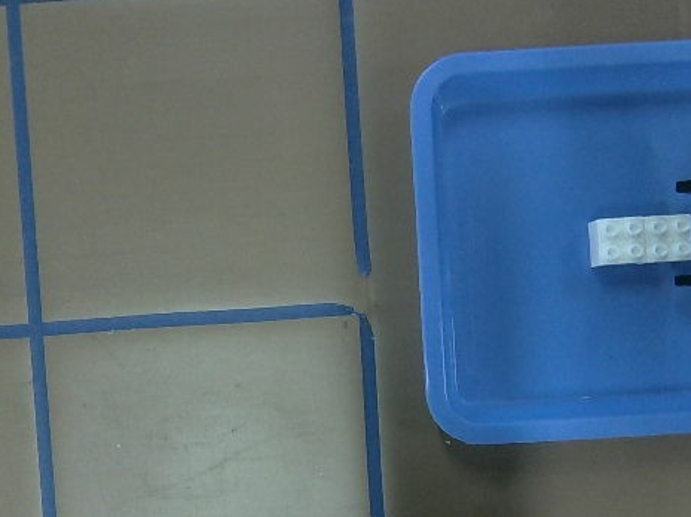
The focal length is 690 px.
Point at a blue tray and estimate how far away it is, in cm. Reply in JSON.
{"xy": [537, 143], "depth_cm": 49.4}
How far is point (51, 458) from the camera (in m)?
0.510
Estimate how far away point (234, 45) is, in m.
0.502
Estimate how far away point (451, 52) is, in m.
0.499
